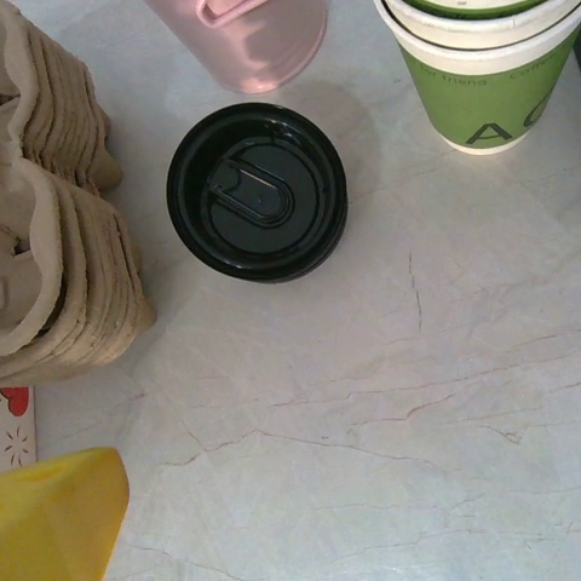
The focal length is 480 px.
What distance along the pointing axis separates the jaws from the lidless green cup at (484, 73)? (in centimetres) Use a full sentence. Ignoring sideways offset, the lidless green cup at (484, 73) is ahead of the fingertips along the approach axis by 13.4 cm.
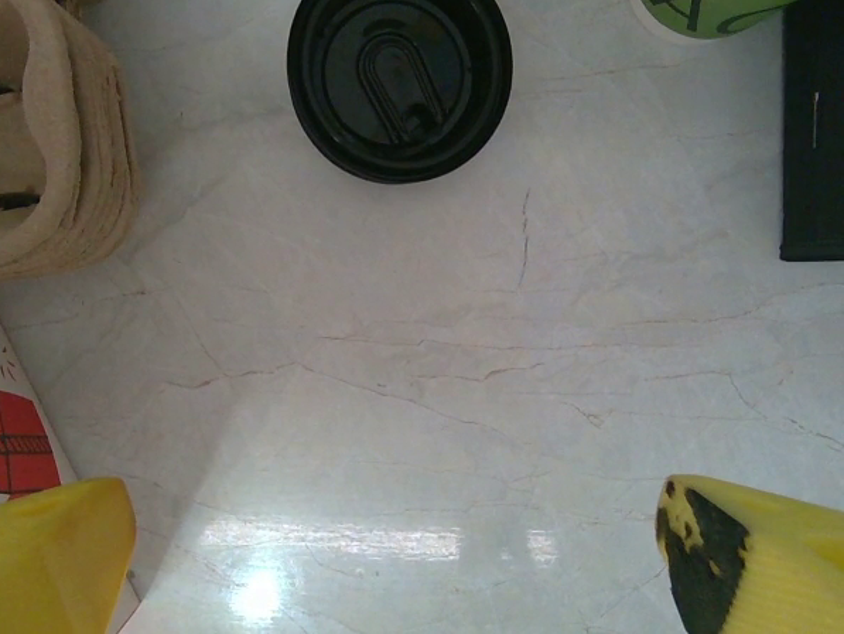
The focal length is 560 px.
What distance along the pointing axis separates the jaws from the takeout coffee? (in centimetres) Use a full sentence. Ignoring sideways offset, the takeout coffee is ahead of the fingertips along the approach axis by 18.6 cm.
